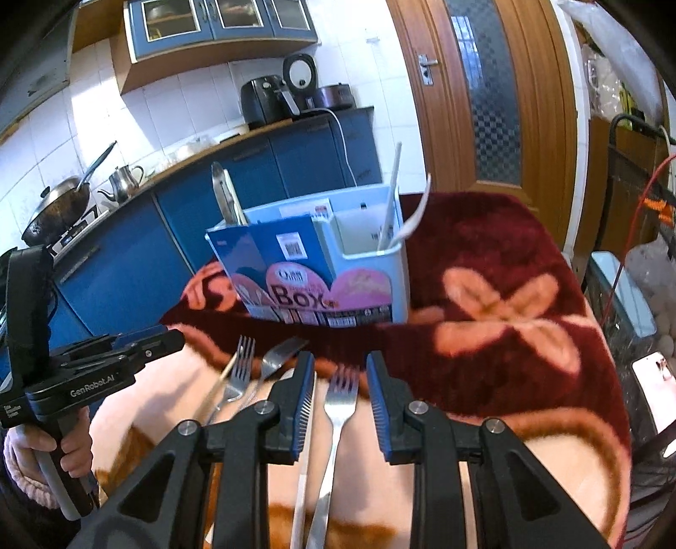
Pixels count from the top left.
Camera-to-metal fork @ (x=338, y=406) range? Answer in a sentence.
The camera depth at the metal fork @ (x=338, y=406) is 7.2 inches.
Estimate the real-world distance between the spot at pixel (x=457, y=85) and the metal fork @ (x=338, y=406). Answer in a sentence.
The direct distance between the spot at pixel (x=457, y=85) and the metal fork @ (x=338, y=406) works out to 56.0 inches.
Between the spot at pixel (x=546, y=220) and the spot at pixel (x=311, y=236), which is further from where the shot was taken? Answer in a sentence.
Of the spot at pixel (x=311, y=236) and the spot at pixel (x=546, y=220), the more remote from the camera is the spot at pixel (x=546, y=220).
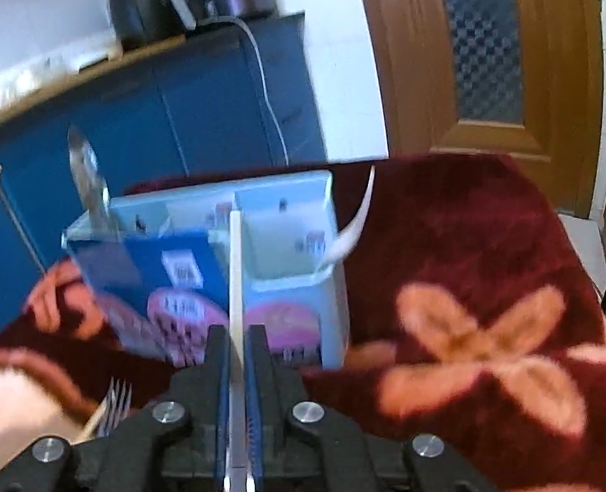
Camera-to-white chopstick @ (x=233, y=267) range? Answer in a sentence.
The camera depth at the white chopstick @ (x=233, y=267) is 5.6 inches.
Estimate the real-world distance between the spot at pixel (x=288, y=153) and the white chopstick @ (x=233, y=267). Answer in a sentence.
The direct distance between the spot at pixel (x=288, y=153) and the white chopstick @ (x=233, y=267) works out to 53.2 inches.
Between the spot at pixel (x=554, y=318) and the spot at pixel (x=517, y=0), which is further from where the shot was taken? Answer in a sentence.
Of the spot at pixel (x=517, y=0) and the spot at pixel (x=554, y=318), the more remote from the camera is the spot at pixel (x=517, y=0).
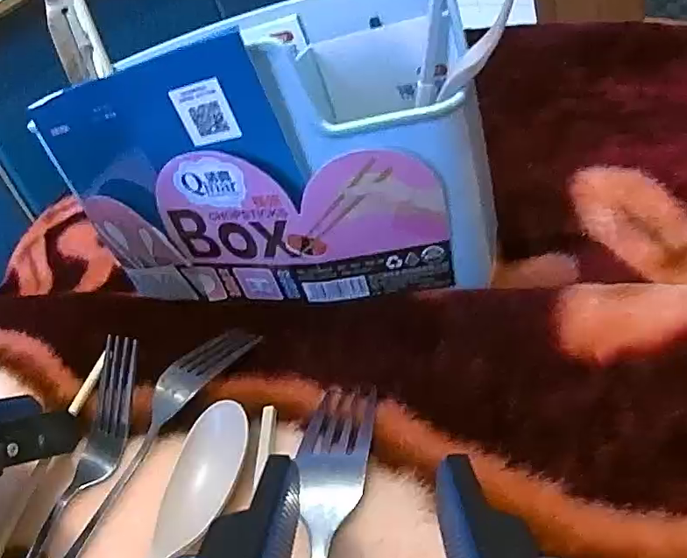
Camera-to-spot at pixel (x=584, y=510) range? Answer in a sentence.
The camera depth at the spot at pixel (x=584, y=510) is 5.1 inches.
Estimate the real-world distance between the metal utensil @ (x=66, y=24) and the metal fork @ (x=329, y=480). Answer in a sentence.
The direct distance between the metal utensil @ (x=66, y=24) and the metal fork @ (x=329, y=480) works out to 10.0 inches.
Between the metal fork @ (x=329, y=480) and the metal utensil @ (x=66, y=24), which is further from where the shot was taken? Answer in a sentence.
Of the metal utensil @ (x=66, y=24) and the metal fork @ (x=329, y=480), the more remote from the camera is the metal utensil.
